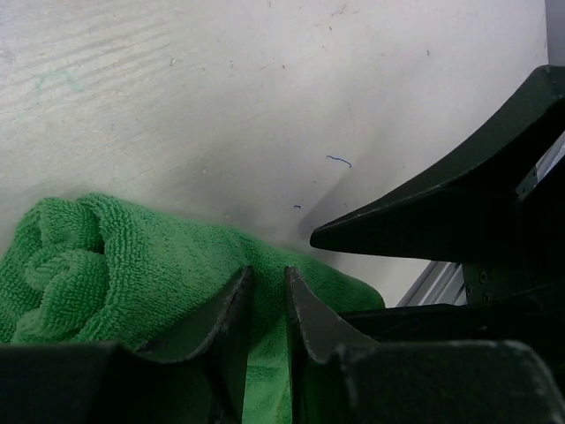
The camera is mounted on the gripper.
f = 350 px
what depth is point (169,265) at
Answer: around 118 mm
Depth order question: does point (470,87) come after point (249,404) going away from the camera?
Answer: yes
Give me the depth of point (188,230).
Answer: around 133 mm
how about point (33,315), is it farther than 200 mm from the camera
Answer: no
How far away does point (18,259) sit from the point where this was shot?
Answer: around 111 mm
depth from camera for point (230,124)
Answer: around 166 mm
